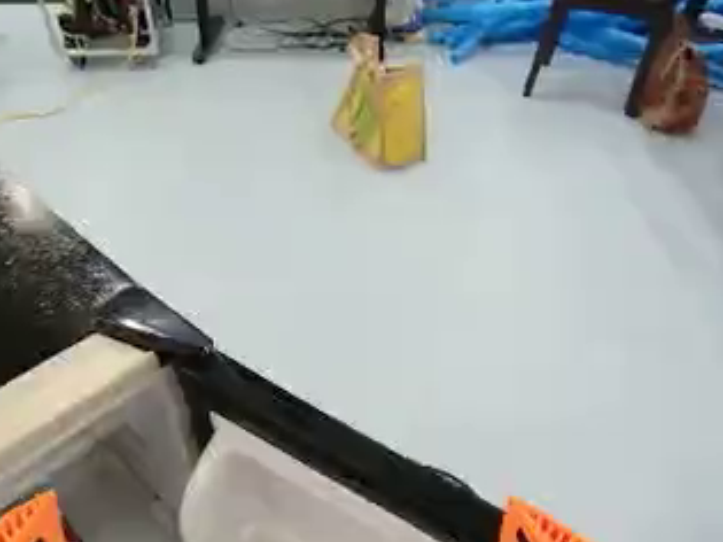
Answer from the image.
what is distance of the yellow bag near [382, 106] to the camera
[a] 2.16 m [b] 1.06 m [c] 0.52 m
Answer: a
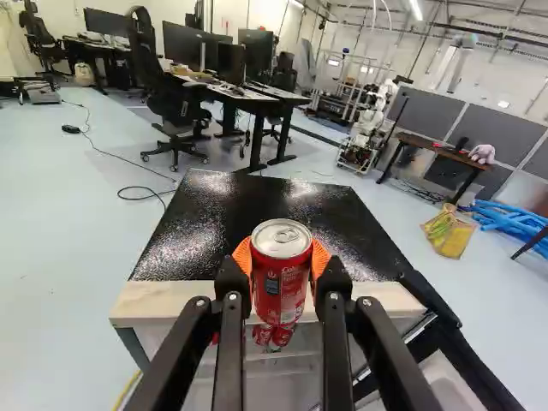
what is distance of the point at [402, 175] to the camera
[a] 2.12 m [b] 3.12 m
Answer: b
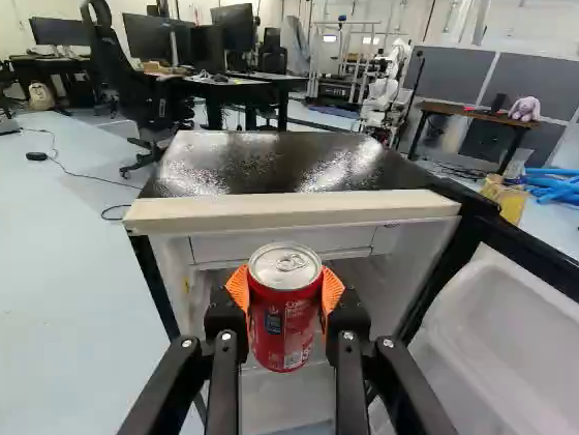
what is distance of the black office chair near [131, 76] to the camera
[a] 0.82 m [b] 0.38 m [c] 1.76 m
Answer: c
